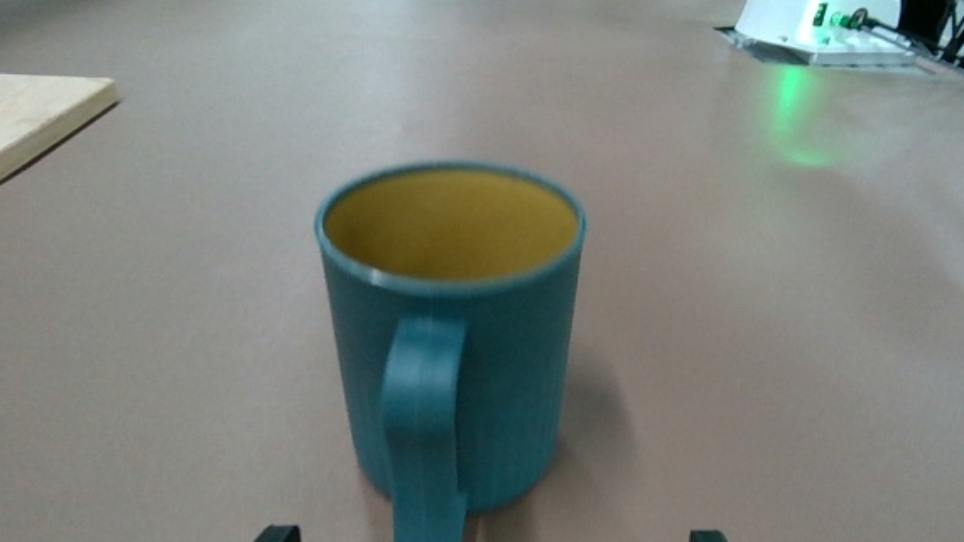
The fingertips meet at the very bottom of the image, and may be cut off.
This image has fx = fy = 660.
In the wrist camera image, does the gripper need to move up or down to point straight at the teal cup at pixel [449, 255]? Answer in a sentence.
In the wrist camera frame, the gripper points at the teal cup by going up.
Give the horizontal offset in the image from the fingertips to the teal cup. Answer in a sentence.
To line the gripper up with the teal cup, it needs to move 2.3 cm left.
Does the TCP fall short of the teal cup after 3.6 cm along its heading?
yes
